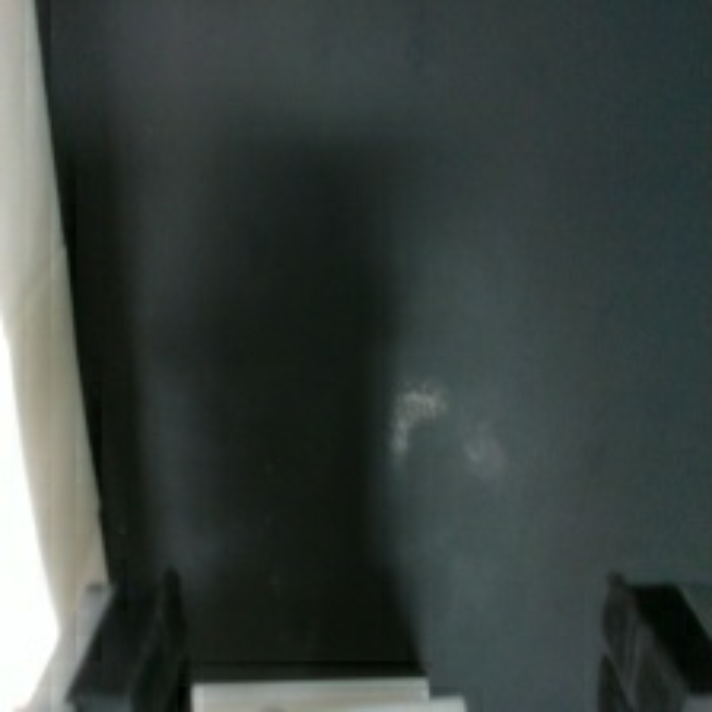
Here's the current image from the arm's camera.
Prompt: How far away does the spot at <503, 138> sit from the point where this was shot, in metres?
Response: I'd estimate 0.134 metres.

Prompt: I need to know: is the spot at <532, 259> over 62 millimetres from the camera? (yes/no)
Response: yes

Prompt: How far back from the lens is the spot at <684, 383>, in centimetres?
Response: It's about 16.1 centimetres away.

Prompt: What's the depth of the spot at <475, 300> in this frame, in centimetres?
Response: Roughly 14.8 centimetres from the viewpoint.

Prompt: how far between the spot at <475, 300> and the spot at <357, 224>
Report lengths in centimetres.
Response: About 3.8 centimetres apart.

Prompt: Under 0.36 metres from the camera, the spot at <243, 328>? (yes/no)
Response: yes

